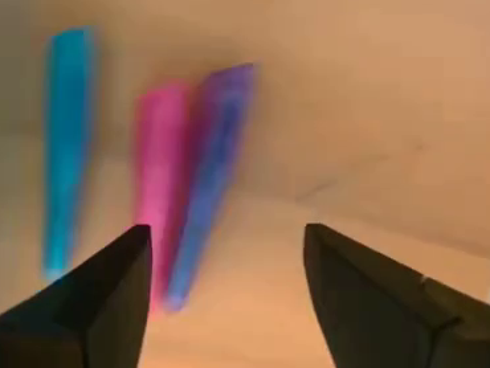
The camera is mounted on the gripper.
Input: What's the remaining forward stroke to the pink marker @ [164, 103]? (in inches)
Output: 1.0
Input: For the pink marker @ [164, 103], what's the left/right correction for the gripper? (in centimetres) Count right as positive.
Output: -1.8
